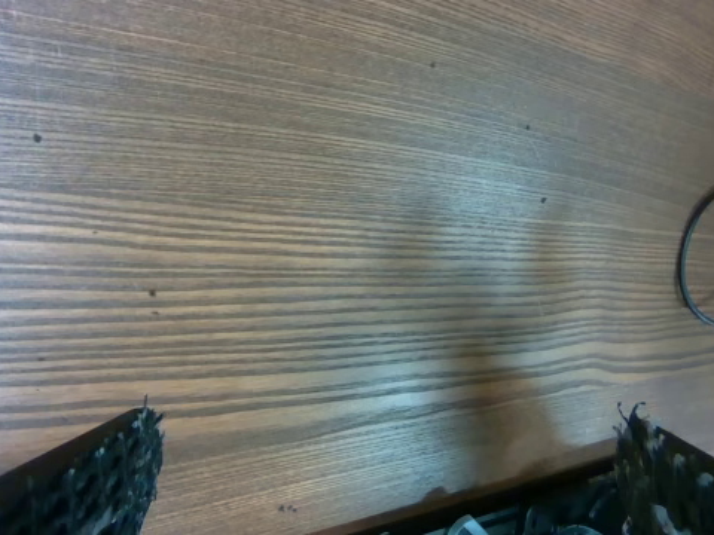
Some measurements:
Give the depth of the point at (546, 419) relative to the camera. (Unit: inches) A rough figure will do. Depth: 16 inches.
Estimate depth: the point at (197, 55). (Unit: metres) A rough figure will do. That's 0.24 metres.
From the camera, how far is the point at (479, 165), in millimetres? Approximately 315 millimetres.
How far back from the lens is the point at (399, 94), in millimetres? Around 281 millimetres.
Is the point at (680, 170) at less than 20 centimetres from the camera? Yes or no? no
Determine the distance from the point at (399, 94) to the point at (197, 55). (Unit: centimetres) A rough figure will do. About 11 centimetres, straight-line.
